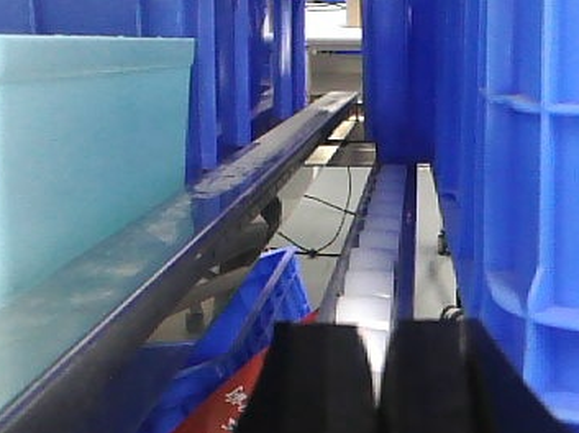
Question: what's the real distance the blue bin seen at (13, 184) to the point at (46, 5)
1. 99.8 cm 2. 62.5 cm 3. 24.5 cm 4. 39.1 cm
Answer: 3.

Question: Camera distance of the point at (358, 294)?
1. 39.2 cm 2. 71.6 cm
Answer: 1.

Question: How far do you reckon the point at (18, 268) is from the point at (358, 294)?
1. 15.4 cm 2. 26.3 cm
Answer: 1.

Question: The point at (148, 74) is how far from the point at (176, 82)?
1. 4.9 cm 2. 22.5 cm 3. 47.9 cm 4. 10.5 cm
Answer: 1.

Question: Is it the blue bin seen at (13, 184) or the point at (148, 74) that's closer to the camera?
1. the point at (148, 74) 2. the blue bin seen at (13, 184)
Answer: 2.

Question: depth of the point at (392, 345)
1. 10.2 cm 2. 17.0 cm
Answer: 1.

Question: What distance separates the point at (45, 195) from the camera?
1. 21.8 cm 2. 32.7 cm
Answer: 2.

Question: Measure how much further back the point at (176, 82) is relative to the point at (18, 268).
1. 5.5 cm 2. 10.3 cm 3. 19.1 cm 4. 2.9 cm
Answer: 3.

